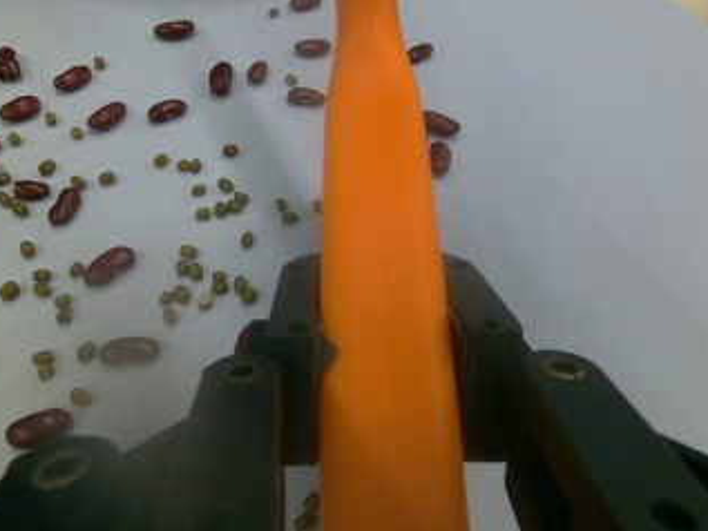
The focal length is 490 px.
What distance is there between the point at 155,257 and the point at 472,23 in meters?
0.192

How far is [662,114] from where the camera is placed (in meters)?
0.227

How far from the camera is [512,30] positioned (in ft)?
0.802

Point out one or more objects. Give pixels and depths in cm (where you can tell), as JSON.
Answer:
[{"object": "beans", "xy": [27, 188], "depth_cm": 15.5}, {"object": "orange handle", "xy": [380, 199]}]

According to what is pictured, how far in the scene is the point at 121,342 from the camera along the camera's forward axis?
0.136m

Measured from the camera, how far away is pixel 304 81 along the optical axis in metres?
0.205

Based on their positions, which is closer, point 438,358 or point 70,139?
point 438,358

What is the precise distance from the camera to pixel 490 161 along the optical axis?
196 mm

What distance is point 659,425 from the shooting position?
0.152m

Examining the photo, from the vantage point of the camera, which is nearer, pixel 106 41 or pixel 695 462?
pixel 695 462

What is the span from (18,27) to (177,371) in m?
0.170

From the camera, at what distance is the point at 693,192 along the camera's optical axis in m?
0.205

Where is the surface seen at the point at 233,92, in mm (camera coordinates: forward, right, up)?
(195, -49, 70)

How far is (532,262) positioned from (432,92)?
0.088m

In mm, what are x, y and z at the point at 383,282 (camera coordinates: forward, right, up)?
(81, 5, -3)

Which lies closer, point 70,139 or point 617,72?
point 70,139

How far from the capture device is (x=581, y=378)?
0.068 meters
